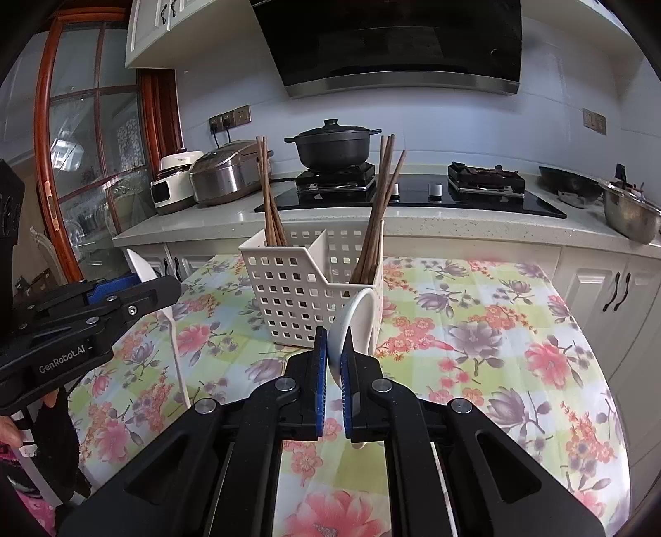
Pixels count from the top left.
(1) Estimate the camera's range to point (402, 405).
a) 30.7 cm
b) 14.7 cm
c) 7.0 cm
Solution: c) 7.0 cm
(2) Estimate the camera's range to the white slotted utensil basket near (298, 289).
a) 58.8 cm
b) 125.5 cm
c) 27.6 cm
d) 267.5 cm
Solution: c) 27.6 cm
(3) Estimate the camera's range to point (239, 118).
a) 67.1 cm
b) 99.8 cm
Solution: b) 99.8 cm
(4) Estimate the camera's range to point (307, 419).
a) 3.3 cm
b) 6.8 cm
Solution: b) 6.8 cm
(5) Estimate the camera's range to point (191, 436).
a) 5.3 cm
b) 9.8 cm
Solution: a) 5.3 cm
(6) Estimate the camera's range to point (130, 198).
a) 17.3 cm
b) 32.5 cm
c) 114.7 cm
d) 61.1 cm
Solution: c) 114.7 cm
